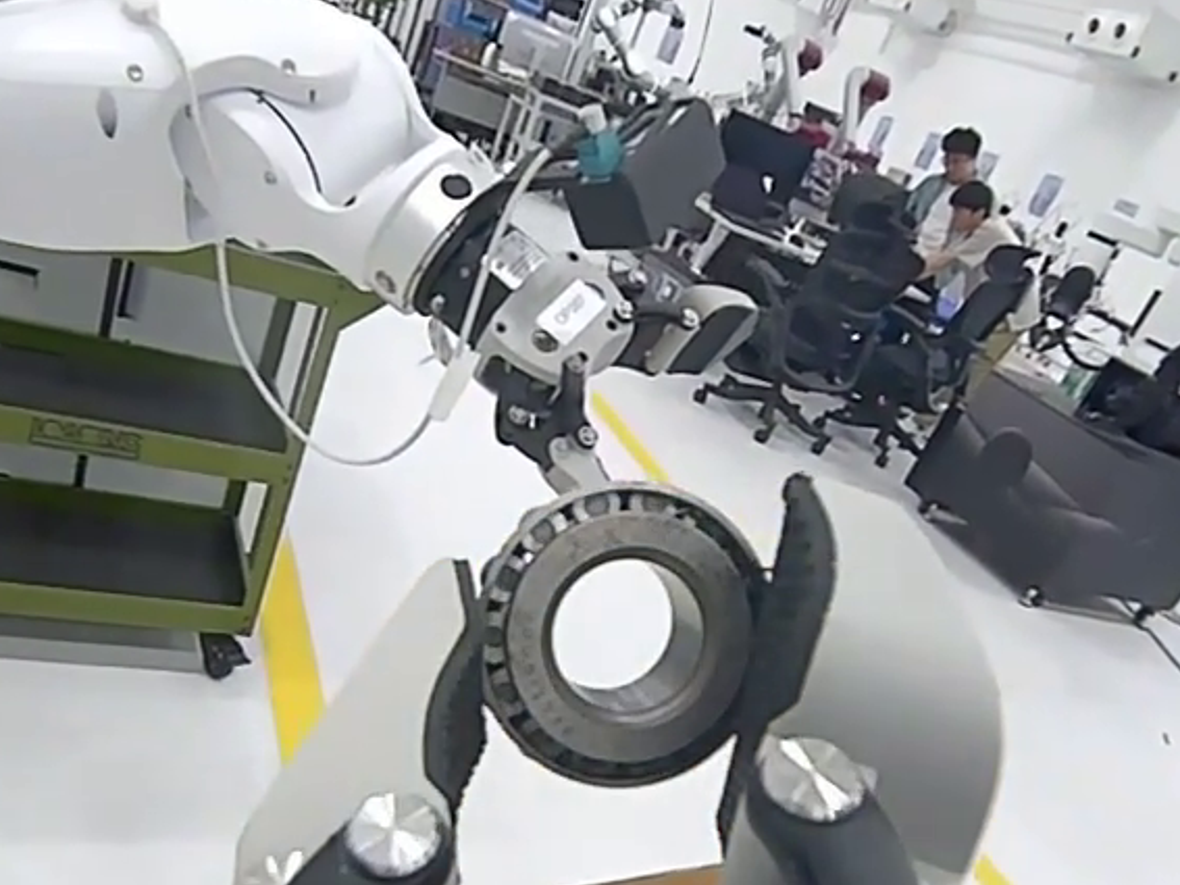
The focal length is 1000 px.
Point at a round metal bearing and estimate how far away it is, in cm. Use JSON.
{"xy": [633, 731], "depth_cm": 12.3}
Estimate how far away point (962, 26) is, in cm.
662.9
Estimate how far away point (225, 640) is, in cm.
171.8
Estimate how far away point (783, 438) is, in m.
4.13
